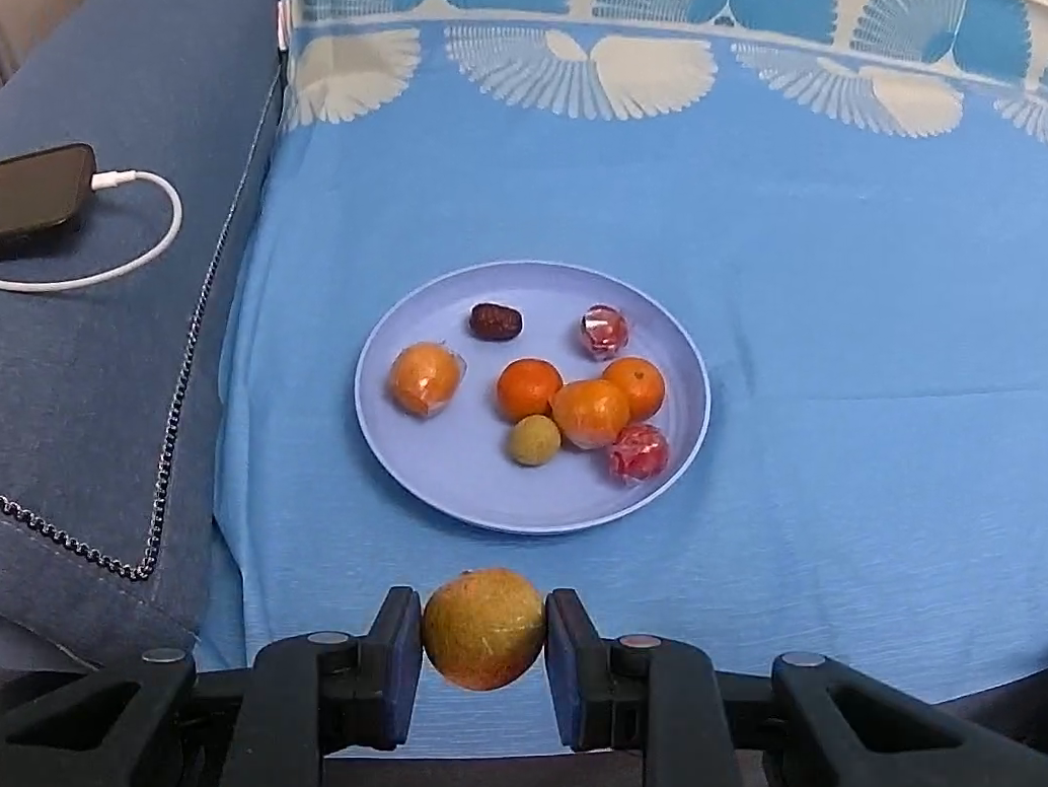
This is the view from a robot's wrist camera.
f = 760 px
Input: Suppose the image is a map with north at the bottom. Is the small round brownish-yellow fruit at (483, 622) north of the orange fruit at (590, 411)?
Output: Yes
Input: Suppose the image is rotated 180 degrees. Which of the small round brownish-yellow fruit at (483, 622) or the orange fruit at (590, 411) would end up nearer the bottom edge?
Output: The orange fruit
Input: Under the convention that brightness falls off with distance from the lens in a depth image, which object shows up more brightly, the small round brownish-yellow fruit at (483, 622) or the orange fruit at (590, 411)?
Output: The small round brownish-yellow fruit
